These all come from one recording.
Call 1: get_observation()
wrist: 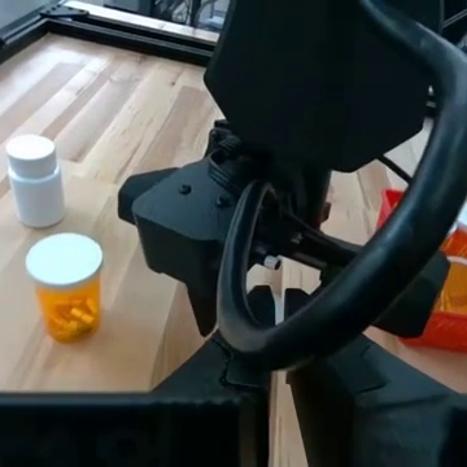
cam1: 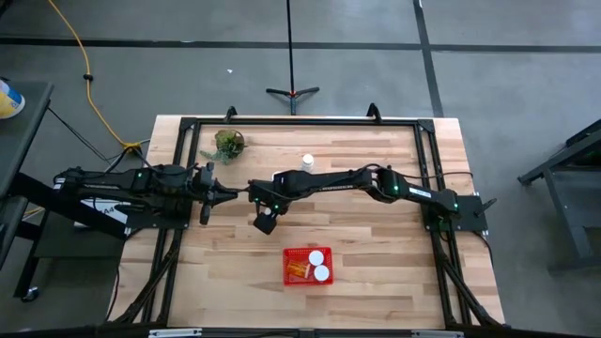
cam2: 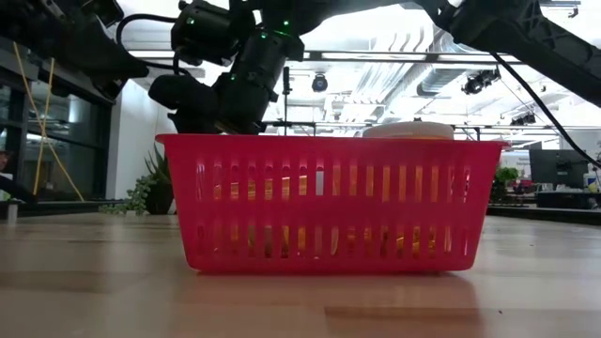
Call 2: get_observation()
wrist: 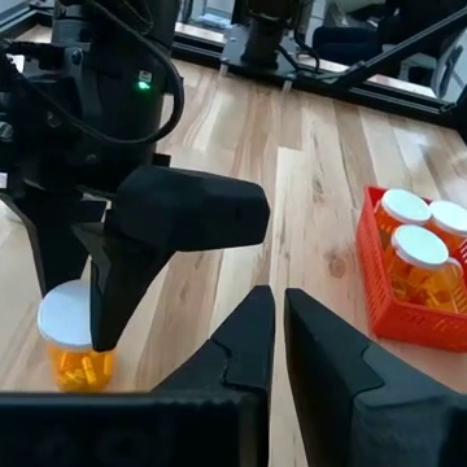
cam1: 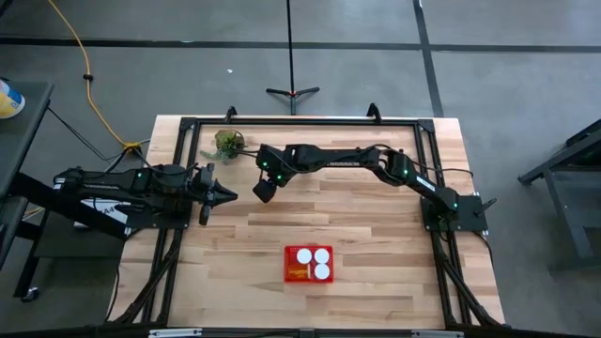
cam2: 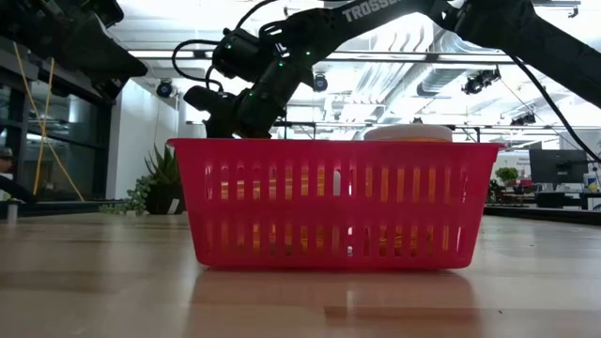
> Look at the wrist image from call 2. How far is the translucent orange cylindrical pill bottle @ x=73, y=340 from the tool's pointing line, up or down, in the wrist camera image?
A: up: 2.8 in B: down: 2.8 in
B: down: 2.8 in
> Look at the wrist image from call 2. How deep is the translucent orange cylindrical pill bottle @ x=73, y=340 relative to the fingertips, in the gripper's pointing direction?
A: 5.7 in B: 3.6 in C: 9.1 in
B: 3.6 in
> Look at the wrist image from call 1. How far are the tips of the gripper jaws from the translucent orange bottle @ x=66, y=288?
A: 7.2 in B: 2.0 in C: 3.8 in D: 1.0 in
A: 7.2 in
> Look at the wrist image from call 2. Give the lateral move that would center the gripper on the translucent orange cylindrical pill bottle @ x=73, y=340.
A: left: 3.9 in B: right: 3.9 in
A: left: 3.9 in
